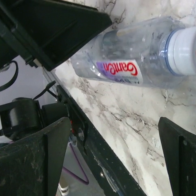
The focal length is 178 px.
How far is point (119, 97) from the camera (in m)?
0.258
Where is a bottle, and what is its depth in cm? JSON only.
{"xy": [139, 53], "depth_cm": 13.0}
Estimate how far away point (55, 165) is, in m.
0.117
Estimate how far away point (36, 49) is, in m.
0.165
